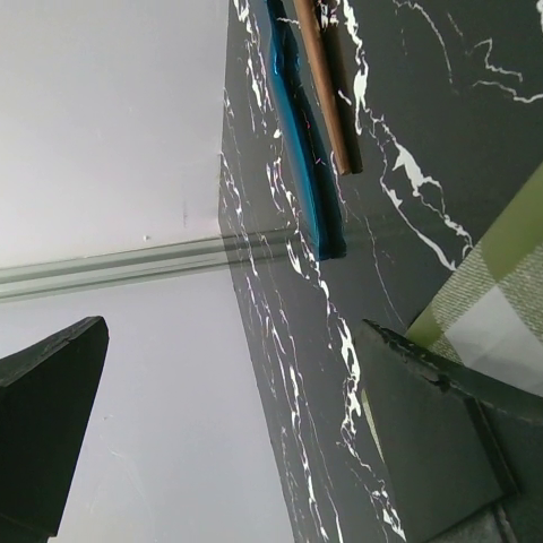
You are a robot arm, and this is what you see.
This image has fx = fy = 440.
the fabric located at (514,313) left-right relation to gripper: Right
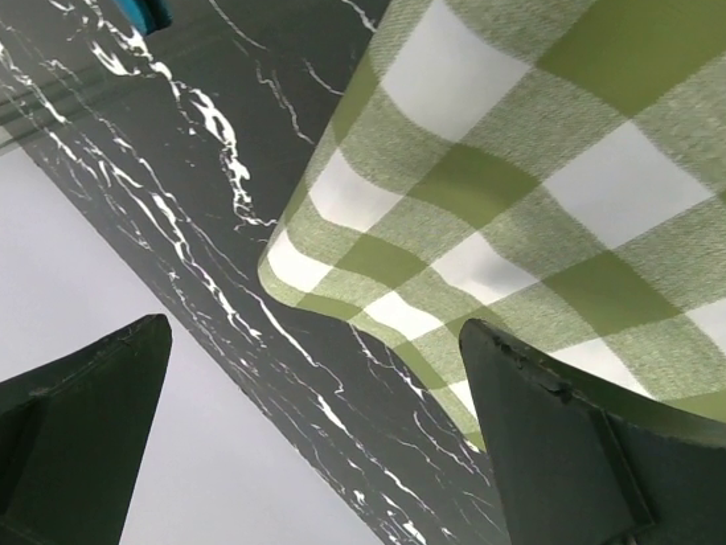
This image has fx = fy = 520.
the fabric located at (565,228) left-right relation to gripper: Right
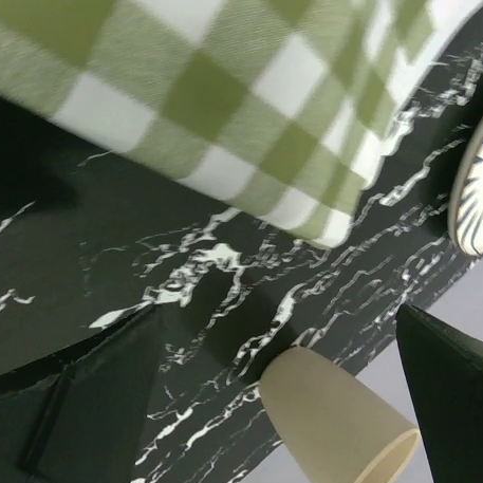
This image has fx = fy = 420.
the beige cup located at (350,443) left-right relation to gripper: Right
